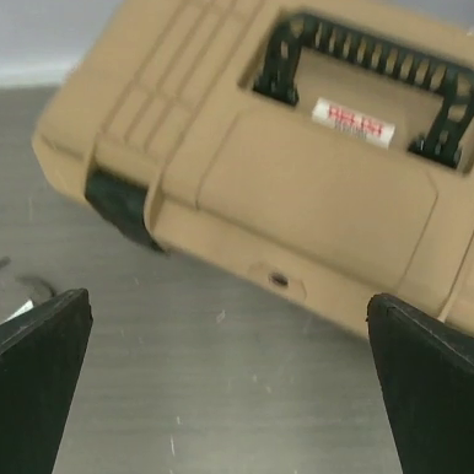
- From the camera's perspective, if the gripper moves sideways to knock the black carry handle aside, is the gripper side closest to the black carry handle its left or right?
- right
- To set a cup down right next to the tan case at (x=310, y=198), which side of the image should it go on, right or left?
- right
- For a person standing where the camera is and facing the same way, which hand, left or right, is farther from the black carry handle?
- left
